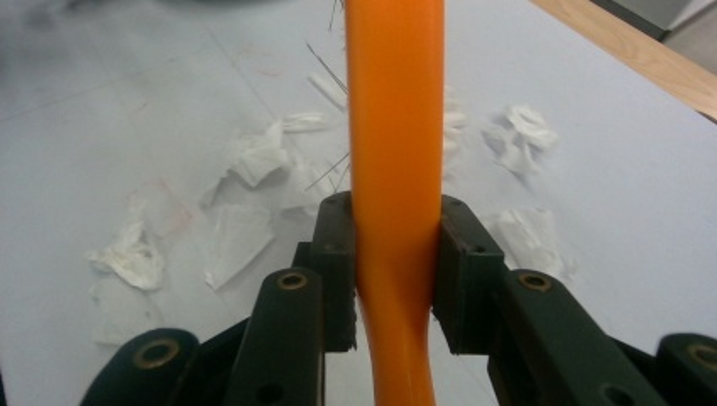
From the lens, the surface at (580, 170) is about 26.7 centimeters away.
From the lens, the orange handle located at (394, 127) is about 8.3 centimeters away.
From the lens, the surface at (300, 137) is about 27.0 centimeters away.
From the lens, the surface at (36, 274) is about 21.0 centimeters away.
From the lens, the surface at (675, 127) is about 29.3 centimeters away.
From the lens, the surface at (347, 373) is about 19.0 centimeters away.
